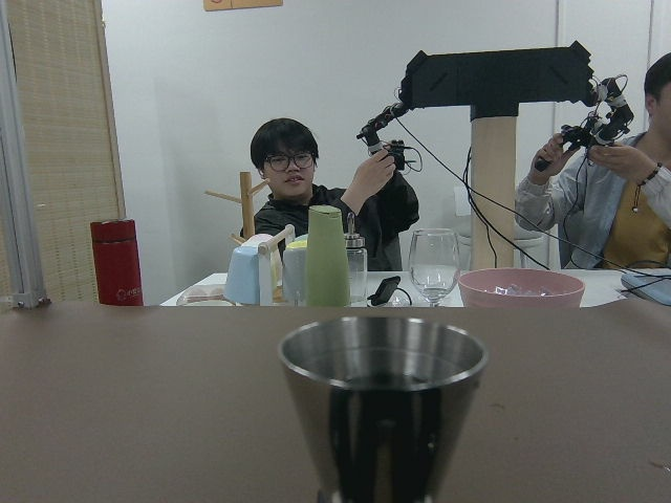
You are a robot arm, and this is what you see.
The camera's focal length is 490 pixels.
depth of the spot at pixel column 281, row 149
Its depth is about 1367 mm.
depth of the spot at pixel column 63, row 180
Its depth is about 1580 mm.
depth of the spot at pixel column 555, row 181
Its depth is about 1612 mm.
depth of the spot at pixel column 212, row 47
Its depth is about 2471 mm.
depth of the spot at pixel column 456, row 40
Its depth is about 2367 mm.
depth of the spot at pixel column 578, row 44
Its depth is about 1118 mm.
